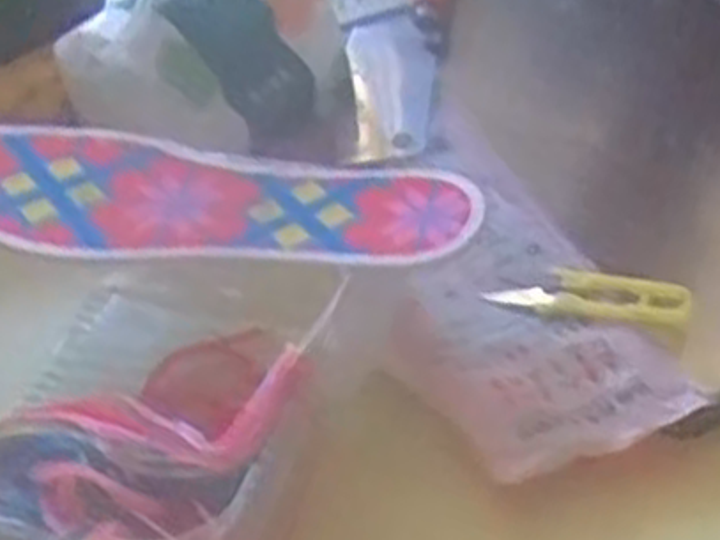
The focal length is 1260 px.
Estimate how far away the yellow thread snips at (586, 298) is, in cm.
55.8
